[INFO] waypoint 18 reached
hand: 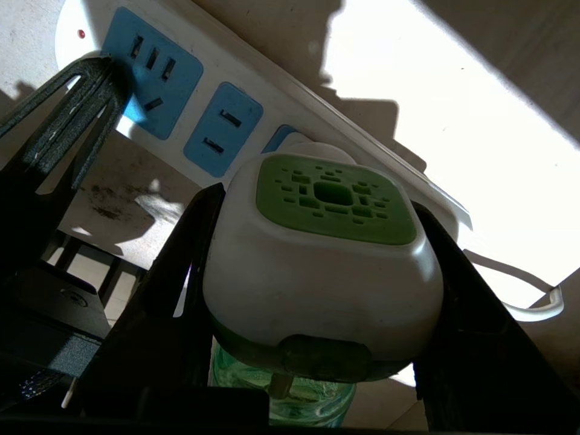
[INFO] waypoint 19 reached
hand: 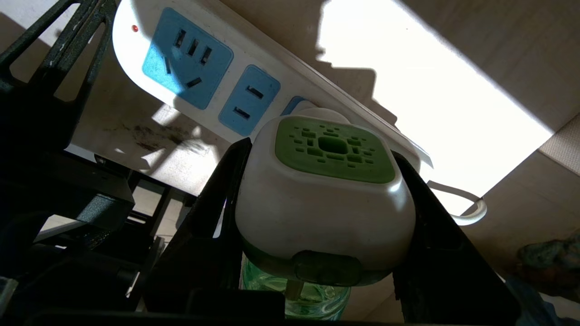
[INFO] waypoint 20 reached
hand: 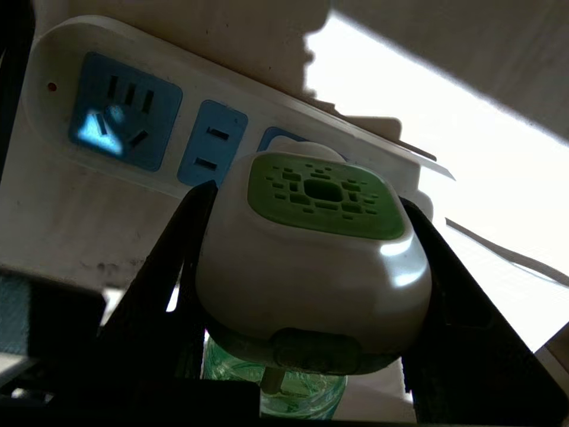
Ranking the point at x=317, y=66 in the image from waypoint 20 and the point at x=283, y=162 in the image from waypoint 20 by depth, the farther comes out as the point at x=317, y=66 in the image from waypoint 20.
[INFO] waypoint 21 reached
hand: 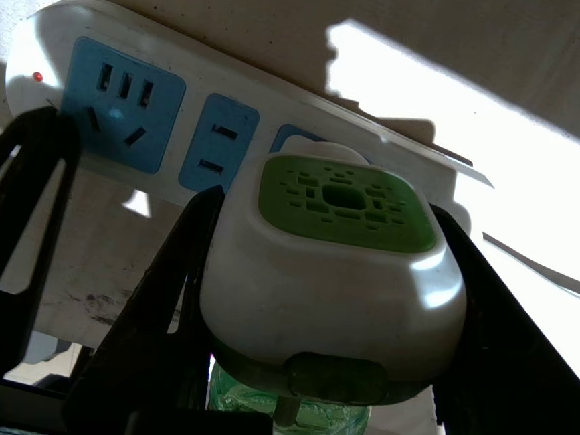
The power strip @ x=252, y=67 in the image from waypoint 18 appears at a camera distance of 12.3cm.
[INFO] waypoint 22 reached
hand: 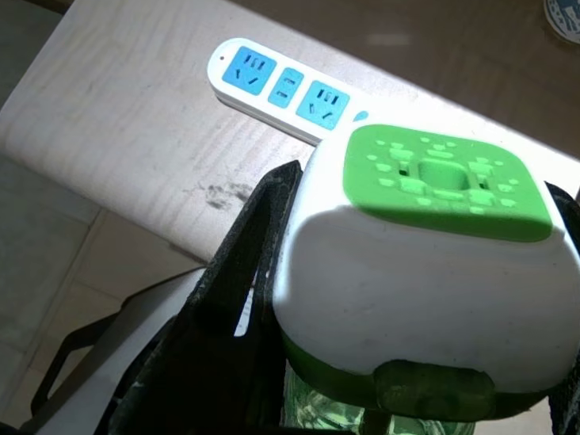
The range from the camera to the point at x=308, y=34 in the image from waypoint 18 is 16.4cm.
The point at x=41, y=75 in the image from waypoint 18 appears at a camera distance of 16.7cm.
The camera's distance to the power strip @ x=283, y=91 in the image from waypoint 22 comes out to 40.9cm.
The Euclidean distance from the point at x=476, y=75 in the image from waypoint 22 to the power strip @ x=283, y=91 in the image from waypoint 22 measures 16.4cm.
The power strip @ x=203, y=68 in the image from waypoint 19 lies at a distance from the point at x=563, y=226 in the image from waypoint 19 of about 181.0cm.
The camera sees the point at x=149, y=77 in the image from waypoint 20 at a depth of 13.0cm.
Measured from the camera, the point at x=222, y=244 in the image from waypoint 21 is 7.9cm away.
